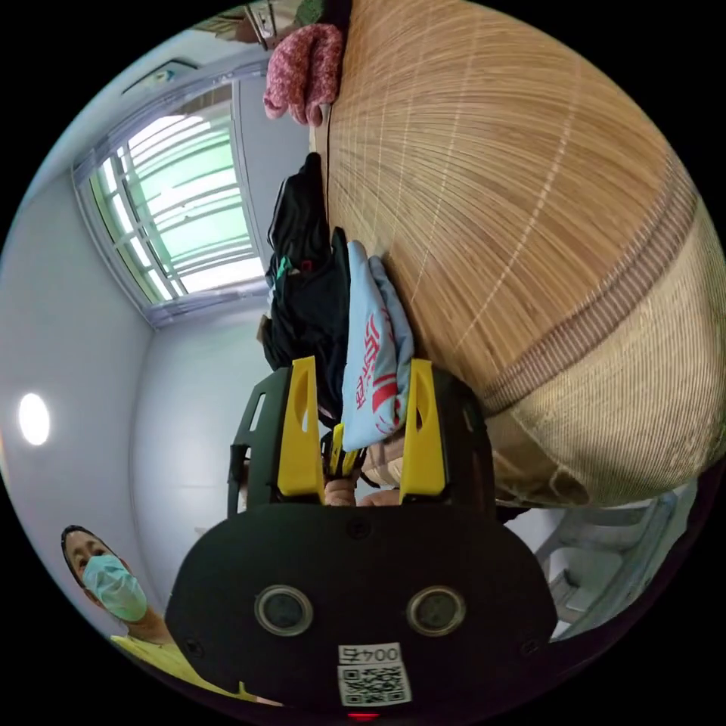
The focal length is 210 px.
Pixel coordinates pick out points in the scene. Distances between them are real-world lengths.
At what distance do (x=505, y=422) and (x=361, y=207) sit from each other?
0.43 metres

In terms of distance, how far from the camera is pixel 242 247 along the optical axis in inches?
98.89

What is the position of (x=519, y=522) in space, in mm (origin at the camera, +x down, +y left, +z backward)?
(863, -865, -783)

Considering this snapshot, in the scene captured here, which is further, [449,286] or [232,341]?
[232,341]

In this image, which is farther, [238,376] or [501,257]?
[238,376]

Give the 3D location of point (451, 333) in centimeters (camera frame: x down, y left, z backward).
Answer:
(-2.9, -7.4, -16.7)

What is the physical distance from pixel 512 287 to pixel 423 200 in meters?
0.13

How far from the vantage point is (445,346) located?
0.18 meters

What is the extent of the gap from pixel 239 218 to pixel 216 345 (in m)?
2.01

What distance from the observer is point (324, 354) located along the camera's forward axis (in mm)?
884

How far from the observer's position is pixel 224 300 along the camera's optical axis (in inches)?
120.84

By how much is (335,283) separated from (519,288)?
67.1 centimetres

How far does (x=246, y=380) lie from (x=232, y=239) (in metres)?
2.09

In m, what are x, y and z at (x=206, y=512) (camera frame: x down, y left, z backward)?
(1.997, 2.196, -1.991)

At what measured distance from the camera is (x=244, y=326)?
10.327 feet

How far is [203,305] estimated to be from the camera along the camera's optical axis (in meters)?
3.00

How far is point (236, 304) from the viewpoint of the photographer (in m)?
3.30

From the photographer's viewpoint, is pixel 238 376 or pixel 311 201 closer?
pixel 311 201

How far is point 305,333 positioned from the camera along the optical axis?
32.92 inches

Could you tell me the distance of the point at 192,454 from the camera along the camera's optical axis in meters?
2.29

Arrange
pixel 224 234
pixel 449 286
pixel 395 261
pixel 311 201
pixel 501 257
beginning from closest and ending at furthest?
pixel 501 257
pixel 449 286
pixel 395 261
pixel 311 201
pixel 224 234

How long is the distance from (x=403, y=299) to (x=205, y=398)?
3.47 metres

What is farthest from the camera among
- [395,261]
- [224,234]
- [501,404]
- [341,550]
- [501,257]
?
[224,234]
